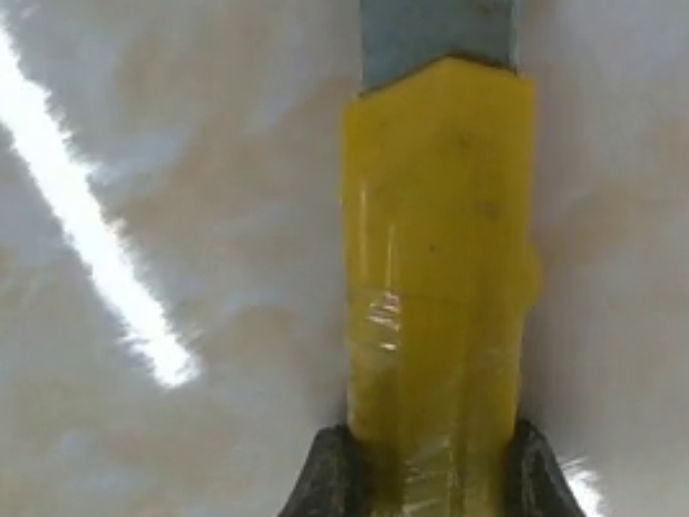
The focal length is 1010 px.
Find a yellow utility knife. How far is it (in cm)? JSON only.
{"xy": [440, 124], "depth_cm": 11.5}
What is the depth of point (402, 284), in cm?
12.4
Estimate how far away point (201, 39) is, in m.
0.121
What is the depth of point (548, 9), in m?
0.117
